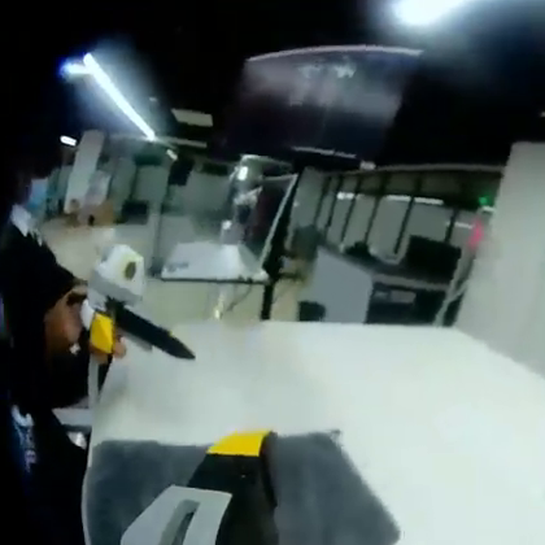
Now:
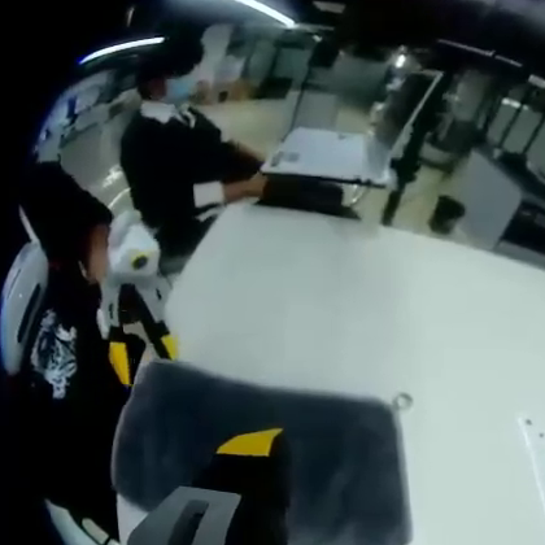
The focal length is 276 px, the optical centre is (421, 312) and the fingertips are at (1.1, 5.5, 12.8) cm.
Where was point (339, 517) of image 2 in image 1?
[325, 526]
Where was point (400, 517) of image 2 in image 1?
[384, 517]
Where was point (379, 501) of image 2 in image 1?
[361, 506]
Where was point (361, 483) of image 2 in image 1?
[335, 494]
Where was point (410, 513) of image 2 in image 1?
[391, 515]
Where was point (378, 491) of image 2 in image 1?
[356, 498]
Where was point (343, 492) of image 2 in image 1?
[320, 506]
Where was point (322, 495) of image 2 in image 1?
[301, 511]
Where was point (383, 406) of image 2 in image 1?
[325, 437]
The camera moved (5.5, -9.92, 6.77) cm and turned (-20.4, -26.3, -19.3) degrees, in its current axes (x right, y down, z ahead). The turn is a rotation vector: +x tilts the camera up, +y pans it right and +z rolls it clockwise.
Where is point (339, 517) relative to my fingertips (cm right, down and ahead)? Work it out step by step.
In image 1: (325, 526)
Lens distortion: too large to triangulate
Depth by eye ≈ 21.0 cm
Right of the camera ≈ -8.2 cm
Down from the camera ≈ 20.3 cm
From the fingertips = (right, down, depth) − fingertips = (-8.2, 20.3, 21.0) − (1.1, 5.5, 12.8) = (-9.3, 14.8, 8.2) cm
Between the fingers? no
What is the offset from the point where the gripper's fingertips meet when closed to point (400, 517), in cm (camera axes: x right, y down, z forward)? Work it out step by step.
In image 1: (384, 517)
Lens distortion: too large to triangulate
Depth by eye ≈ 22.9 cm
Right of the camera ≈ -2.2 cm
Down from the camera ≈ 21.2 cm
From the fingertips = (right, down, depth) − fingertips = (-2.2, 21.2, 22.9) − (1.1, 5.5, 12.8) = (-3.3, 15.7, 10.1) cm
Between the fingers? no
